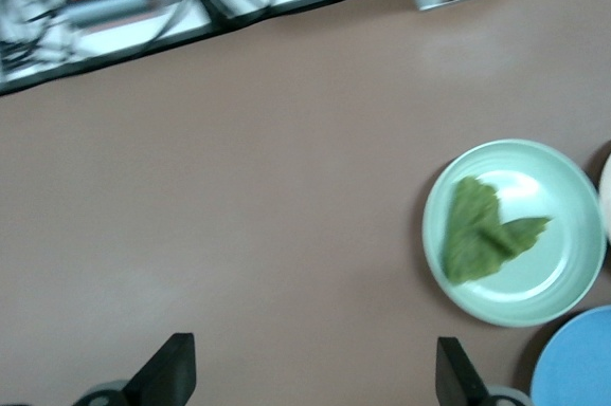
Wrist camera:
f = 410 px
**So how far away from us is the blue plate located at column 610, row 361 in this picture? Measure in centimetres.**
43.8

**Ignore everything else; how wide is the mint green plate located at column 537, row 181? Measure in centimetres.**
19.7

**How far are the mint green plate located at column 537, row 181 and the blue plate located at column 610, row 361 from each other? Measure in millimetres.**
208

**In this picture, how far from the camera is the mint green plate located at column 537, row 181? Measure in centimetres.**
45.9

